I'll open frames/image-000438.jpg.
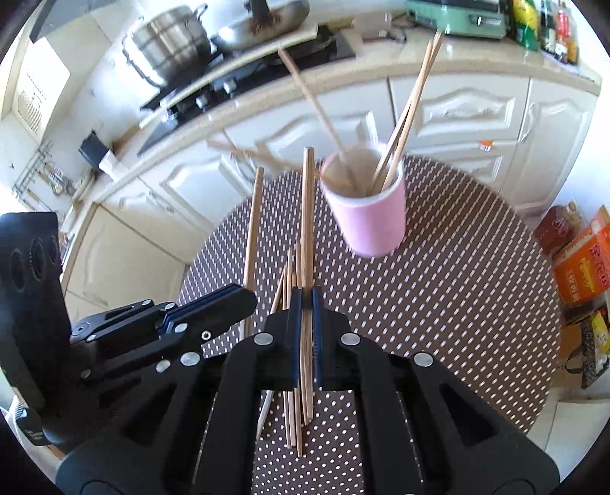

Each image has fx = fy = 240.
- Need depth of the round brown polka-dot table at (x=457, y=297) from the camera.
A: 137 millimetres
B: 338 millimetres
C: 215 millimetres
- C
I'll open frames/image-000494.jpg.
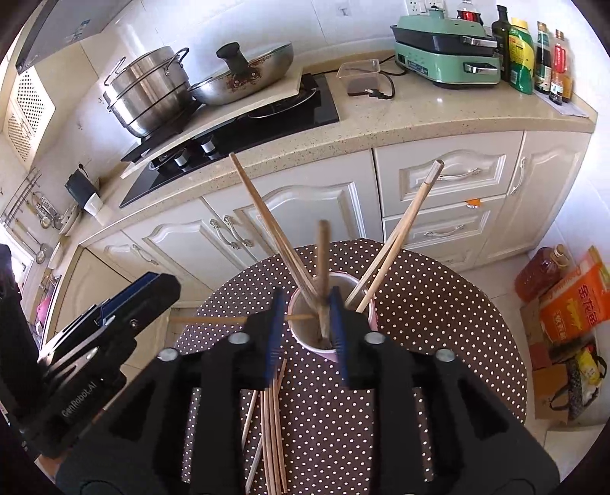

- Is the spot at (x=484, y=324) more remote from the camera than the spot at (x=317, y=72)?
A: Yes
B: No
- B
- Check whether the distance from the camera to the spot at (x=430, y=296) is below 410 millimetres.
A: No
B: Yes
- B
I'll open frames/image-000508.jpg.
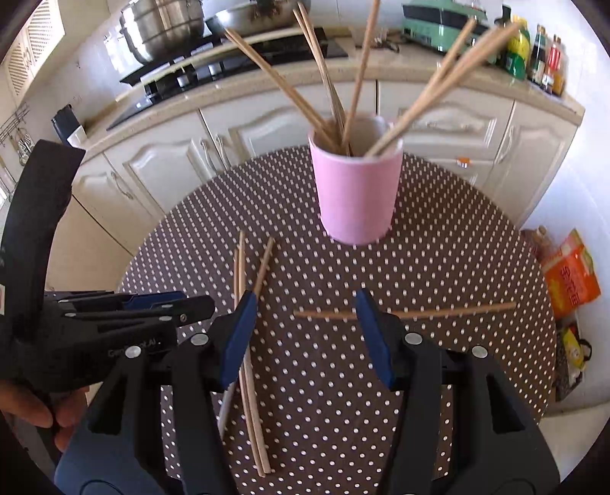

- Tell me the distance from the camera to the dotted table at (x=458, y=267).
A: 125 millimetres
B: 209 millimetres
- B
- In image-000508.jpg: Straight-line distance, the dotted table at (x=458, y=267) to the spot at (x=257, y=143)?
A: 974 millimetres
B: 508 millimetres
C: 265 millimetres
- B
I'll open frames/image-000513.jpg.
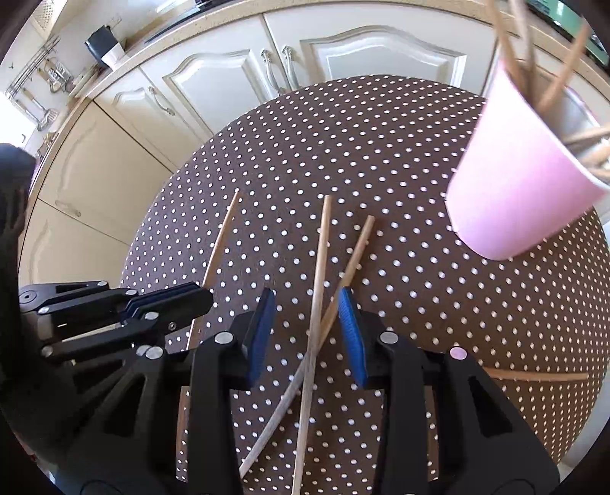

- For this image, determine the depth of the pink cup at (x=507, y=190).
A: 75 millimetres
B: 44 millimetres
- A
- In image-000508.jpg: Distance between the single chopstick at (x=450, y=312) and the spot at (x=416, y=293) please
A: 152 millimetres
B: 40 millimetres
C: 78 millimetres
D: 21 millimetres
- B
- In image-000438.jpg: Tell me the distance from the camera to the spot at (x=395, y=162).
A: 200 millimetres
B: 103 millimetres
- A
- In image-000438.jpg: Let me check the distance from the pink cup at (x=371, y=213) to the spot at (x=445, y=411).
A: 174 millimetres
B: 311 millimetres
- A
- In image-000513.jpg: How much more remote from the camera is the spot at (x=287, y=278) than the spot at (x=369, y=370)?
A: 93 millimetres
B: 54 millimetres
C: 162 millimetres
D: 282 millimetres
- A
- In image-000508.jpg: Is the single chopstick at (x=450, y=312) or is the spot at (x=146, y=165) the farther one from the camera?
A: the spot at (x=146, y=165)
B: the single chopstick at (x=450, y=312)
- A
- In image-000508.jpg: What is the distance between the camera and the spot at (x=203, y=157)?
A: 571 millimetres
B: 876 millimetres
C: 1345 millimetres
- A
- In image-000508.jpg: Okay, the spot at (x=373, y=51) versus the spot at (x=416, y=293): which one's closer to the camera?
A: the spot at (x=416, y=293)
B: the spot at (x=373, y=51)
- A
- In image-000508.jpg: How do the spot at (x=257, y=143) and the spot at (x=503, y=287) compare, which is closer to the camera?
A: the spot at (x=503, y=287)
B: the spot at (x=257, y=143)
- A
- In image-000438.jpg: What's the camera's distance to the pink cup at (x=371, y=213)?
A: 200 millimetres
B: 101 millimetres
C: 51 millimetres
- A
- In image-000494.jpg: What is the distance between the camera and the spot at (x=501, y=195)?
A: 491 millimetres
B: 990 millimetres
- A
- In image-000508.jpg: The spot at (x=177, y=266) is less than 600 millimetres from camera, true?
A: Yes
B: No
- A
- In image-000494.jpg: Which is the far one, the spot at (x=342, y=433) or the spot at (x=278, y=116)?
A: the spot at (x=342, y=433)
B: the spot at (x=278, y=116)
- B
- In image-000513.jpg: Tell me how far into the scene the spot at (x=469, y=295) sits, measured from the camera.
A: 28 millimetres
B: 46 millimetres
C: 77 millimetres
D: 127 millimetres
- D
